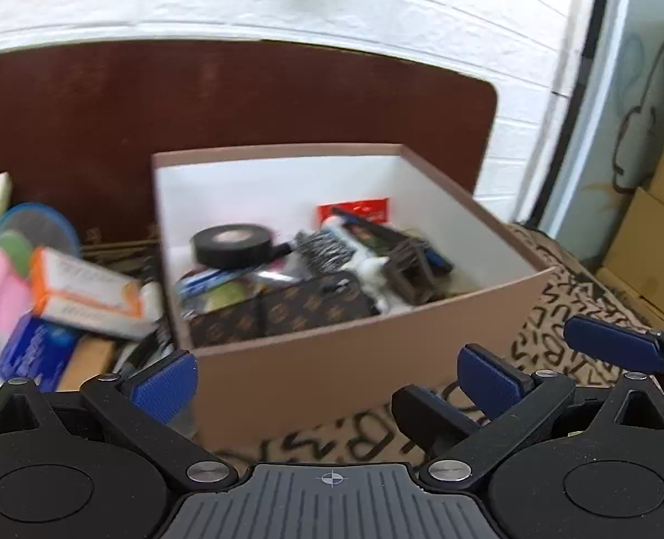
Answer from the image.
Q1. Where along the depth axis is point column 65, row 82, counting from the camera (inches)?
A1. 11.8

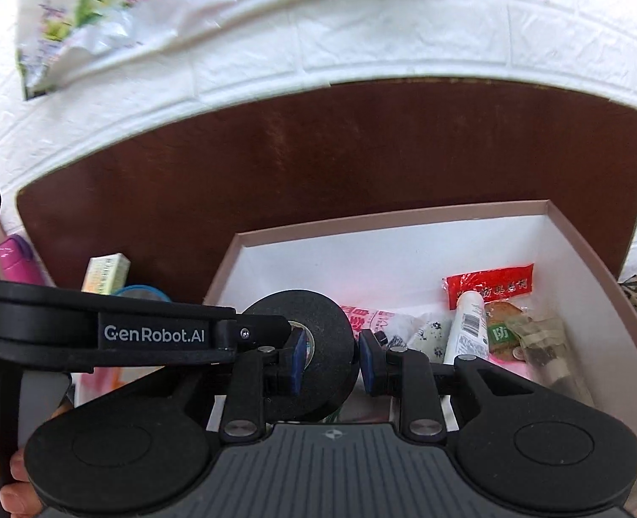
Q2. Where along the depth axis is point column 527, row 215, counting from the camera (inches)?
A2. 9.6

